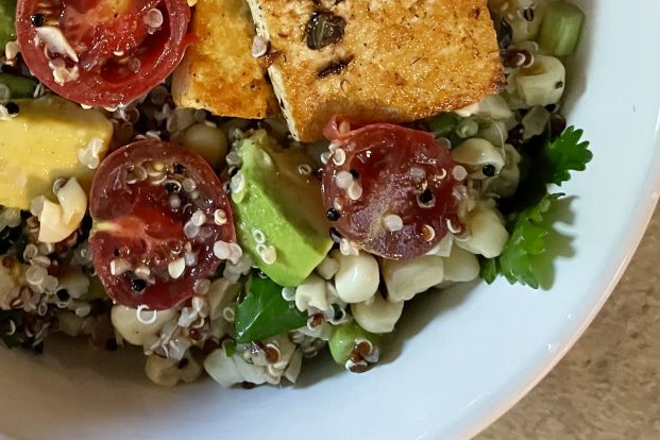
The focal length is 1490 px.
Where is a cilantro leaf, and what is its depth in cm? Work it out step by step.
Position in the image: (537, 210)
Opposite edges: (509, 282), (570, 128)
Size in the image = √((570 - 509)² + (282 - 128)²) = 166 px
Physical size ≈ 2.9 cm
Depth = focal length × physical size / size in the image = 1490 × 2.9 / 166 = 26.0 cm
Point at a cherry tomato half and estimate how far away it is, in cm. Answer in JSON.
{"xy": [101, 21], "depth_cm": 25.7}
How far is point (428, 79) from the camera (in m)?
0.26
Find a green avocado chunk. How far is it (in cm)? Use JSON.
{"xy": [11, 149], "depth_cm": 25.9}
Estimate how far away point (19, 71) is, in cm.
26.5
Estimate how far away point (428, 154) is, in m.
0.26
